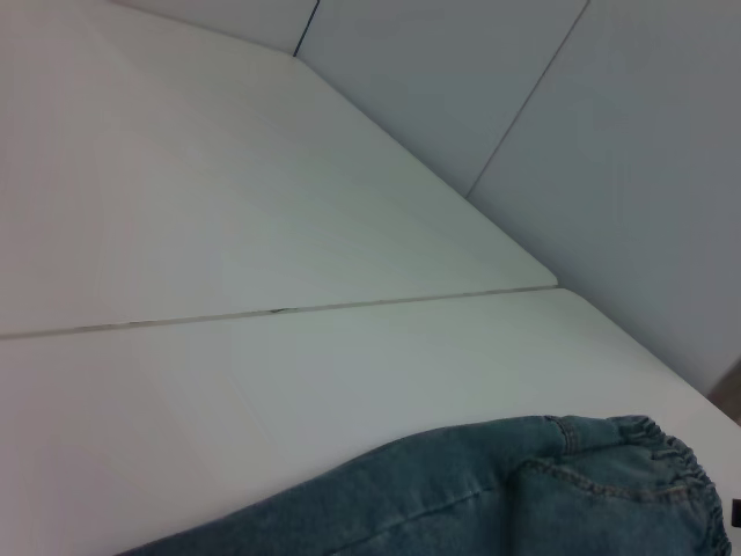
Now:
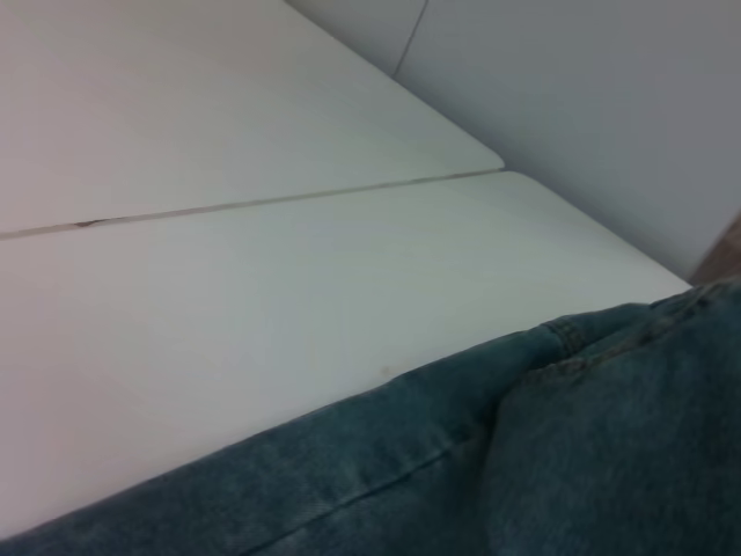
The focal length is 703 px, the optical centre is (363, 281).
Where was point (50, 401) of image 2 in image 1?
[277, 431]
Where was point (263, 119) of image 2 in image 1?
[376, 234]
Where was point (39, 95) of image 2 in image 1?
[230, 209]
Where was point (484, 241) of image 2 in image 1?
[543, 346]
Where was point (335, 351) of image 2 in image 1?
[443, 420]
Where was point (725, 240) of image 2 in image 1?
[739, 365]
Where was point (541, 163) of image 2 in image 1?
[587, 284]
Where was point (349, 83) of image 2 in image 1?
[434, 204]
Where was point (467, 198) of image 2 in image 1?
[529, 309]
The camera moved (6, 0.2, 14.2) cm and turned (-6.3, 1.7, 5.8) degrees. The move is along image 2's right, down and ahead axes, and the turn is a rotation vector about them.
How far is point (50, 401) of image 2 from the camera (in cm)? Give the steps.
Match in image 1: (277, 431)
Lens distortion: small
Without the rotation = (277, 431) rotated by (6.3, -1.7, -5.8) degrees = (269, 361)
Disparity in x = 269 − 50 = 219 px
Pixels from centre = 269 − 363 = -94 px
Depth = (focal length × move right − pixels from centre × move ahead) ÷ disparity = (703 × 6 − (-94) × 14.2) ÷ 219 = (4218 − (-1334.8)) ÷ 219 = 5552.8 ÷ 219 = 25.4 cm
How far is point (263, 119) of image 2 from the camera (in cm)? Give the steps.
Match in image 1: (376, 234)
Lens distortion: small
Without the rotation = (376, 234) rotated by (6.3, -1.7, -5.8) degrees = (346, 156)
Disparity in x = 346 − 263 = 83 px
Pixels from centre = 346 − 363 = -17 px
Depth = (focal length × move right − pixels from centre × move ahead) ÷ disparity = (703 × 6 − (-17) × 14.2) ÷ 83 = (4218 − (-241.4)) ÷ 83 = 4459.4 ÷ 83 = 53.7 cm
